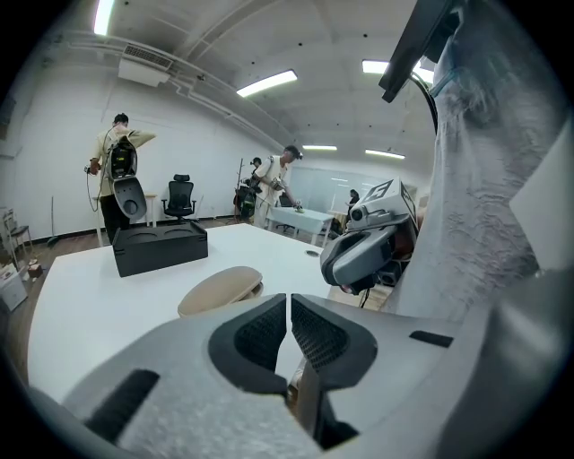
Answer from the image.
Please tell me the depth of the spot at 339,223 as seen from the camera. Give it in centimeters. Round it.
Close to 372 centimeters.
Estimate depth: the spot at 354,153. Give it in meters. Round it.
Looks like 4.42 meters.
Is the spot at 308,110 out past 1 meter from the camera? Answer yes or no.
yes
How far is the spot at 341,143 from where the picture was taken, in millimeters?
Around 4556 millimeters.
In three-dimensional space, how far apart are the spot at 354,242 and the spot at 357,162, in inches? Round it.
Just about 220 inches.
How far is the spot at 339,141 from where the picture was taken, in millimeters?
Its depth is about 4558 millimeters.
